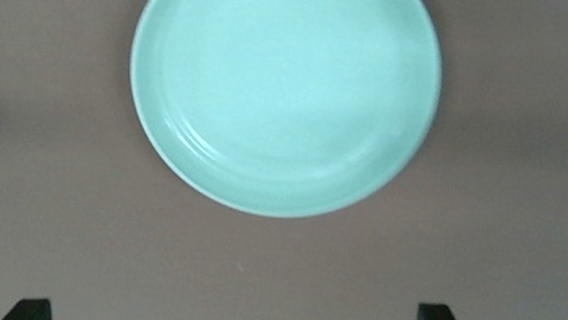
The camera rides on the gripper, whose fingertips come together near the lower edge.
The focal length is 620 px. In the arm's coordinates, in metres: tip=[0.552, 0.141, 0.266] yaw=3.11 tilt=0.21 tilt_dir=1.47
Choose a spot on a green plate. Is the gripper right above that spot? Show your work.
Green plate: at (287, 71)
Where the gripper would land: (266, 52)
Offset right in the image ≈ 0.014 m
Offset up in the image ≈ -0.013 m
Image right, in the arm's axes = (cos(yaw), sin(yaw)) = (cos(3.11), sin(3.11)) = (-1.000, 0.032)
Image up, in the arm's axes = (-sin(yaw), cos(yaw)) = (-0.032, -1.000)
Move = offset right · image right + offset up · image up = 0.014 · (-1.000, 0.032) + (-0.013) · (-0.032, -1.000) = (-0.014, 0.013) m
Target = tip + move = (0.552, 0.141) + (-0.014, 0.013) = (0.538, 0.154) m
Distance to move = √((-0.014)² + 0.013²) = 0.019 m
Lined up (within 0.02 m)? 0.019 < 0.02, so yes
